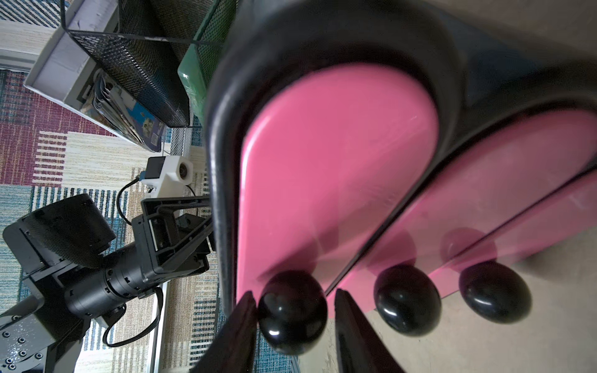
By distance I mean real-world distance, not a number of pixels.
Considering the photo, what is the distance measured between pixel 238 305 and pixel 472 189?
9.4 centimetres

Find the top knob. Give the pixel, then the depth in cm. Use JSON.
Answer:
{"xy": [292, 311], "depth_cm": 8.2}

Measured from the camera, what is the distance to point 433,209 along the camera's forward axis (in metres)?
0.076

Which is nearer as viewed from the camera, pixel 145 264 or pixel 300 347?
pixel 300 347

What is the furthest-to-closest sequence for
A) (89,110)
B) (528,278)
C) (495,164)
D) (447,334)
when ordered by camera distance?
(89,110), (447,334), (528,278), (495,164)

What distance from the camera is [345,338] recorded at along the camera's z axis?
7.9 cm

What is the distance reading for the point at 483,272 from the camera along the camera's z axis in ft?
0.393

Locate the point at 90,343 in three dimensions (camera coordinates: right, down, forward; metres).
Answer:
(-0.545, 0.396, 0.557)

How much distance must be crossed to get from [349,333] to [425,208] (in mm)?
49

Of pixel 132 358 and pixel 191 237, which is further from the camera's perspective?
pixel 132 358

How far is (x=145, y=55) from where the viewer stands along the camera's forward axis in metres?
0.300

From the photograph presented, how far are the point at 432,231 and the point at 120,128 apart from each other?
0.441 metres

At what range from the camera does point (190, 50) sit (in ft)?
0.898

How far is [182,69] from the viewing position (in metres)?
0.279

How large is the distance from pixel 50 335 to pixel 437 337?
0.359m

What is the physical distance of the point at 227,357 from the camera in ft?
0.198

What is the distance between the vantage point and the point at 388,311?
102 mm

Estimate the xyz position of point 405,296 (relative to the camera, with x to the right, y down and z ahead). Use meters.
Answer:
(0.052, 0.049, 0.099)
